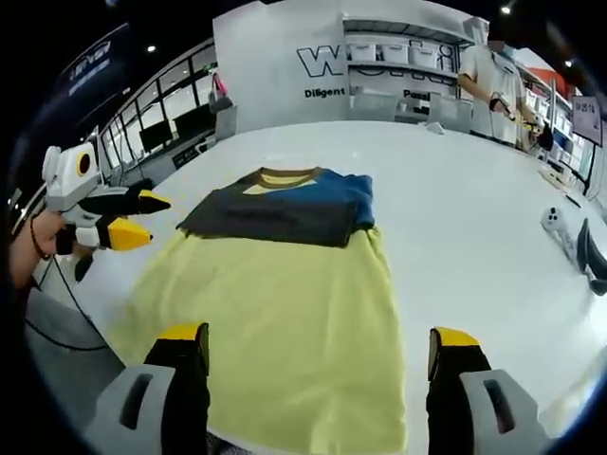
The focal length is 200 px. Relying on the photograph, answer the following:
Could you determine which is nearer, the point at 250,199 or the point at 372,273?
the point at 372,273

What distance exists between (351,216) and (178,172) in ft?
2.504

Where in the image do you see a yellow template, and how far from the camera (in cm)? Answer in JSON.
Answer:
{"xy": [275, 332], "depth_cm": 16.8}

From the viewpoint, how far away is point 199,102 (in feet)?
8.743

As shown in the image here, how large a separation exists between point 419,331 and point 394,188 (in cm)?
26.3

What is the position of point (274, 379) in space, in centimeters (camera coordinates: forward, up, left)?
(13.3, -11.8, 3.3)

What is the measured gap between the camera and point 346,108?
87.76 inches

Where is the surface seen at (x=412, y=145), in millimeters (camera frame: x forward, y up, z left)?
(545, 297, -314)

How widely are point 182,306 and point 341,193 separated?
28.9 cm

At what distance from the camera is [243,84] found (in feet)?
6.572

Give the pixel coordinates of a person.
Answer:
(495, 81)

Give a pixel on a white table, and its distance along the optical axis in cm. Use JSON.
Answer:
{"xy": [455, 199], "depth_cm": 29.6}

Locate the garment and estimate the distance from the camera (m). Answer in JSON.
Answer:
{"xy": [285, 213], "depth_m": 0.299}

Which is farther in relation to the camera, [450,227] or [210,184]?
[210,184]

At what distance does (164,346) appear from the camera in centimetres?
6.3

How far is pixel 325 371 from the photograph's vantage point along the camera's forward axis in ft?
0.447

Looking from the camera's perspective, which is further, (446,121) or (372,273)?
(446,121)

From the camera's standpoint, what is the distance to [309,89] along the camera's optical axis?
2114 millimetres

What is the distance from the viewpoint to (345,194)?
12.66 inches

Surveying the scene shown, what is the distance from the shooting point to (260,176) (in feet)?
1.333

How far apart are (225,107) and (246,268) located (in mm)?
2742
